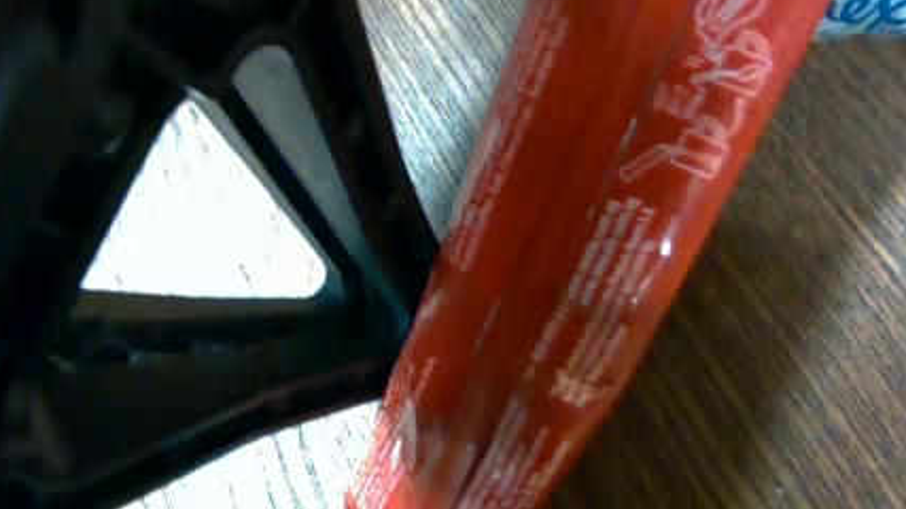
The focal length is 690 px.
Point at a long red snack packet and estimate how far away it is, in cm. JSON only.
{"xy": [671, 18], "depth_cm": 6.4}
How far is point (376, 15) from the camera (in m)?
0.125
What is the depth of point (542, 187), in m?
0.072
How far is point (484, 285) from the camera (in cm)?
7.6
